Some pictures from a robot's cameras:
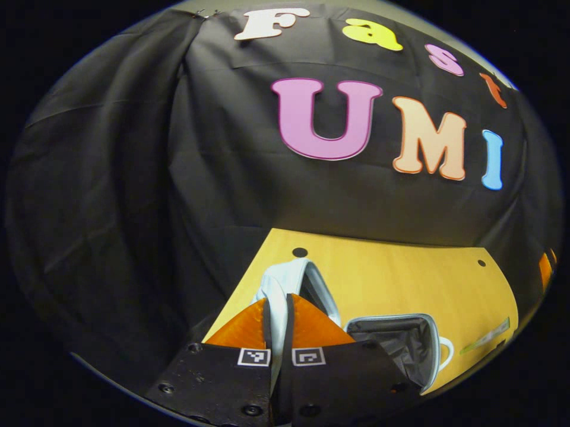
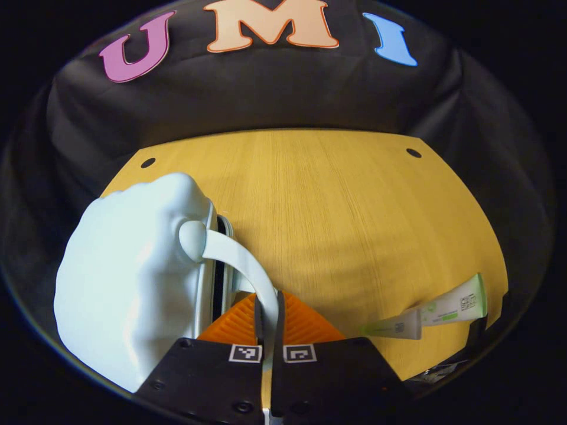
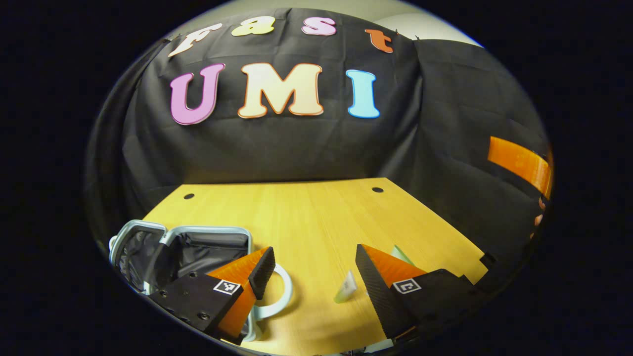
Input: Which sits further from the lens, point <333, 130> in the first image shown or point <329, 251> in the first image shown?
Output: point <329, 251> in the first image shown
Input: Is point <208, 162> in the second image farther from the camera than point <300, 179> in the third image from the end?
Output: no
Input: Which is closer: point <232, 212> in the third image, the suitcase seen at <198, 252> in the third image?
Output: the suitcase seen at <198, 252> in the third image
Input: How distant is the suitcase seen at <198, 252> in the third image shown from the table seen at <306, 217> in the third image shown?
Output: 33 cm
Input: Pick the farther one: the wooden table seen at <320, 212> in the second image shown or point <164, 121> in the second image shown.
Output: point <164, 121> in the second image shown
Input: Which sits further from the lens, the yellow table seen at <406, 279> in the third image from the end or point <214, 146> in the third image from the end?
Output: point <214, 146> in the third image from the end
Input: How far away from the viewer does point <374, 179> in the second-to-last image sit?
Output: 40 cm
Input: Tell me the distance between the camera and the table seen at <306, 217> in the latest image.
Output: 46 cm
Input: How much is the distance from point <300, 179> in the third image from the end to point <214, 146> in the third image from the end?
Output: 33 cm
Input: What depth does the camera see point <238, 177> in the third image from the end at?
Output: 66 cm
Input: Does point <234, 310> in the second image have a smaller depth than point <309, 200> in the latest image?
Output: yes
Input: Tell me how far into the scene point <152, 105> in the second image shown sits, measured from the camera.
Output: 39 cm
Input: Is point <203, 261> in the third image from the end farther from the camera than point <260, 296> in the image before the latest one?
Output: yes
